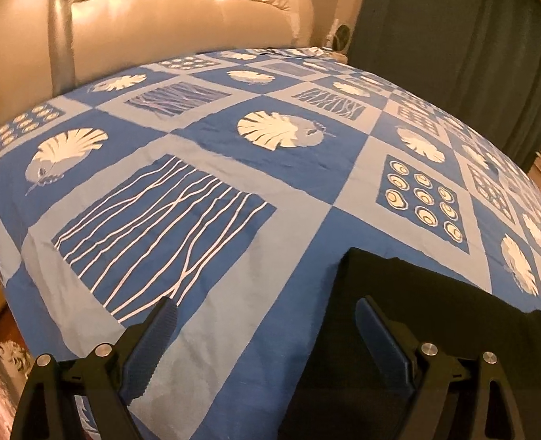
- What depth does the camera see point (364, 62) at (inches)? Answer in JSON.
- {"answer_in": 88.0}
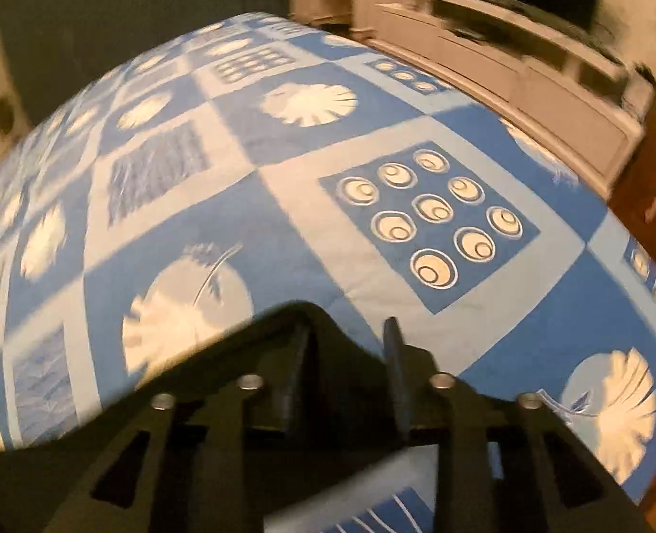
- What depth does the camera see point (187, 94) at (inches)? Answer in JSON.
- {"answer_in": 16.7}
